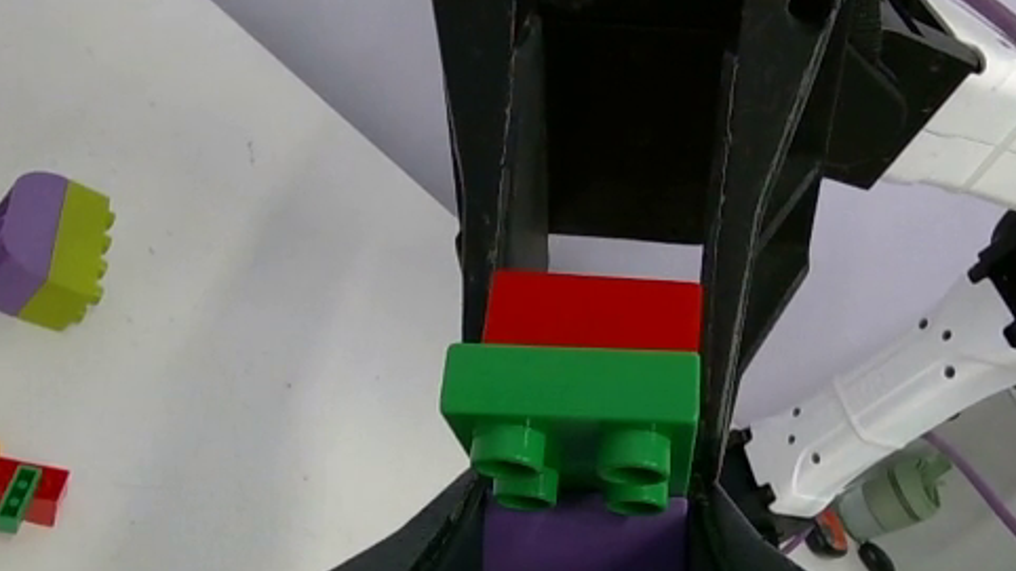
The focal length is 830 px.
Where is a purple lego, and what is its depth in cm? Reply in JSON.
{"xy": [13, 264], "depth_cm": 34.3}
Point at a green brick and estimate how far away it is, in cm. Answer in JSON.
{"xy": [546, 418], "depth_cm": 9.9}
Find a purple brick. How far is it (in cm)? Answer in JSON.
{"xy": [578, 565], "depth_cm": 12.2}
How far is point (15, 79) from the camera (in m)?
0.426
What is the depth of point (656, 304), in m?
0.117
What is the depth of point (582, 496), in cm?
12.2
